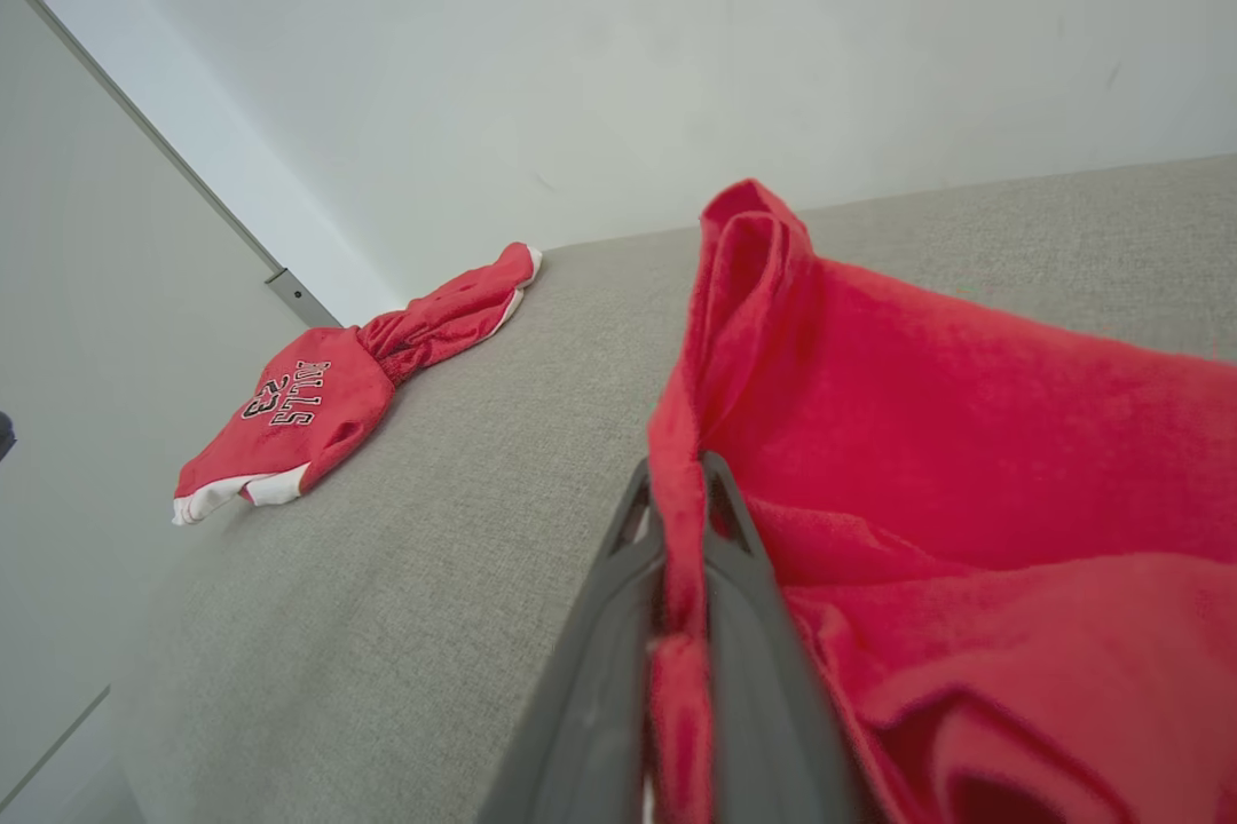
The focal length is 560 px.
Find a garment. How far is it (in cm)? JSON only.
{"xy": [330, 379], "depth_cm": 38.9}
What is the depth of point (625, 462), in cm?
23.8
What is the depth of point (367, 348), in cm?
40.2
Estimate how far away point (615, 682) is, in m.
0.063
